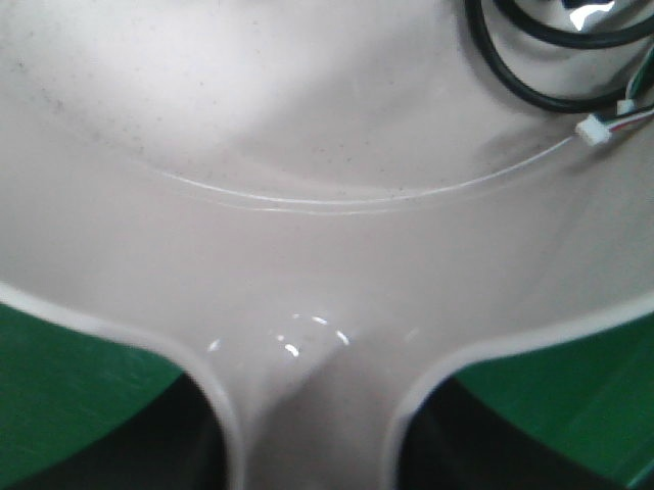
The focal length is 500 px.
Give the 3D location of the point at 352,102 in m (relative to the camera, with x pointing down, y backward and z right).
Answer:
(-0.035, -0.148, 0.012)

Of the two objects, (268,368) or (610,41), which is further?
(610,41)

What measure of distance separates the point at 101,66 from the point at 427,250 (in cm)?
10.6

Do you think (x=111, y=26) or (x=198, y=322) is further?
(x=111, y=26)

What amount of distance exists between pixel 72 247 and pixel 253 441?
5.8cm

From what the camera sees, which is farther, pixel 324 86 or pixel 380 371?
pixel 324 86

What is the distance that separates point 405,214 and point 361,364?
0.175 feet

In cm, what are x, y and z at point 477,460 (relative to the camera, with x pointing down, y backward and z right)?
(3.1, -6.6, 2.1)

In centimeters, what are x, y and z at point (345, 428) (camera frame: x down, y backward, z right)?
(3.8, -9.2, 0.6)

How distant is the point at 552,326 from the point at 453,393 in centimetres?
2.5

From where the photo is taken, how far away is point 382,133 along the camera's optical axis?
15.0 centimetres

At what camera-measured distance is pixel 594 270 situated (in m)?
0.104

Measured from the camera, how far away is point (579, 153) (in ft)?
0.457

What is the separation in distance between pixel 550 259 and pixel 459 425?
5.7 cm

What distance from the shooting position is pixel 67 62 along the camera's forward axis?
5.76 inches

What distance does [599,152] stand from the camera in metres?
0.134

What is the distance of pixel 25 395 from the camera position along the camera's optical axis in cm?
20.4

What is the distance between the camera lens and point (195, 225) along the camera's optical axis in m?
0.137

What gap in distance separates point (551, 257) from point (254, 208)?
7.9 cm

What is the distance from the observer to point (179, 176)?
0.495 feet

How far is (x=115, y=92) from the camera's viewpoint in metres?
0.149
